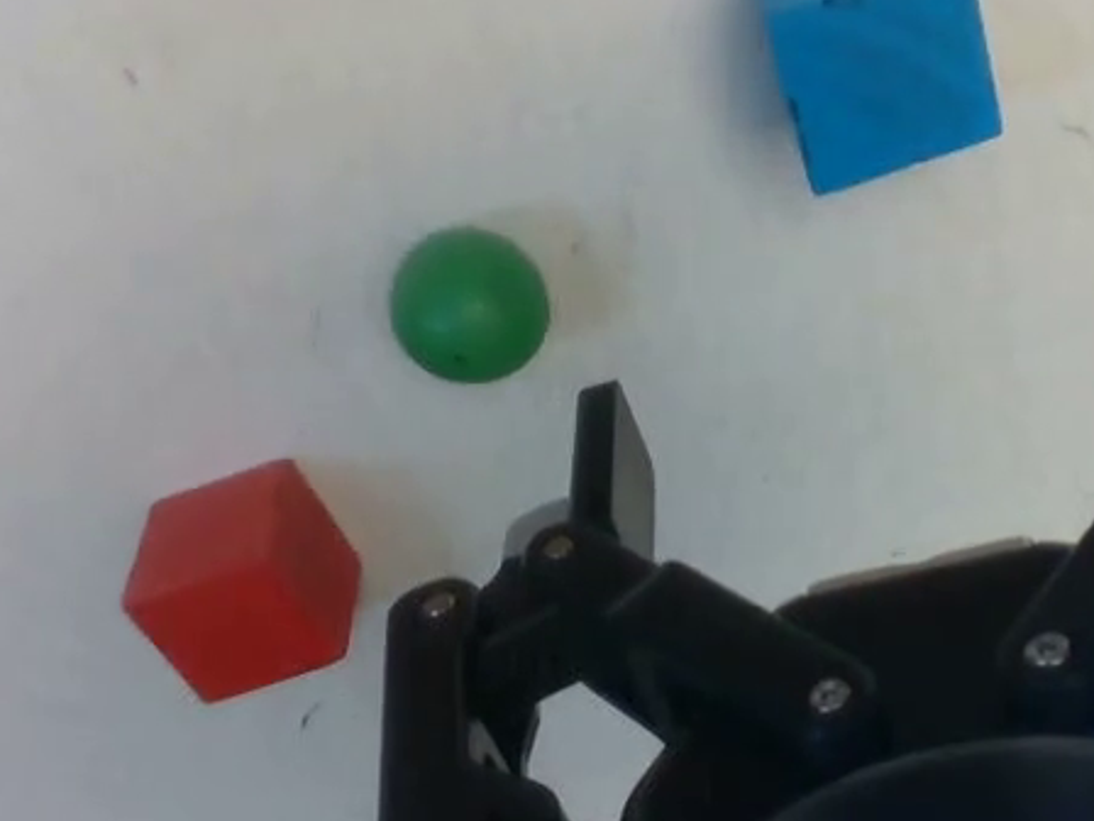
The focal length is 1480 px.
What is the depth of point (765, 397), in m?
0.48
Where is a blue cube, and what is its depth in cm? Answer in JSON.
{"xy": [873, 52], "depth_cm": 34.4}
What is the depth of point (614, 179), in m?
0.42
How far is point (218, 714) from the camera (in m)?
0.55
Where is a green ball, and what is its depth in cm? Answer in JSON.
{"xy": [470, 304], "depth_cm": 40.2}
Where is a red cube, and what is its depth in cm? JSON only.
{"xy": [242, 580], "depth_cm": 44.3}
